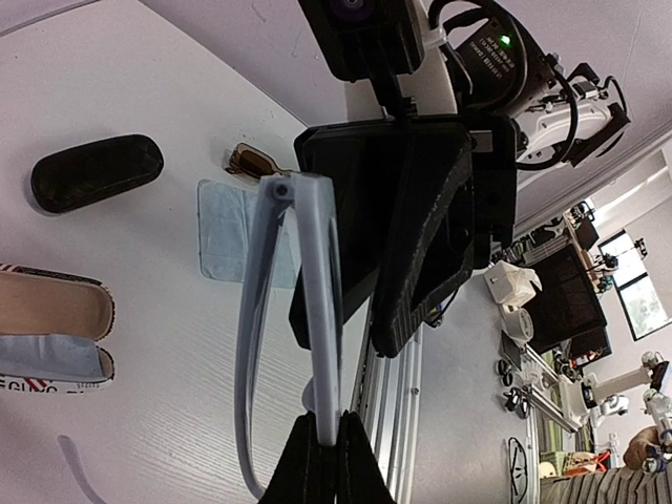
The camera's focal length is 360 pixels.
> Ranking the spot at pixel (541, 25) and the spot at pixel (355, 21) by distance from the camera, which comes out farther?
the spot at pixel (541, 25)
> Ranking the spot at pixel (231, 127) and the spot at pixel (328, 469) by distance from the camera, which comes out farther?
the spot at pixel (231, 127)
> Ranking the spot at pixel (187, 175) and the spot at pixel (364, 81) by distance from the camera, which comes out farther?
the spot at pixel (187, 175)
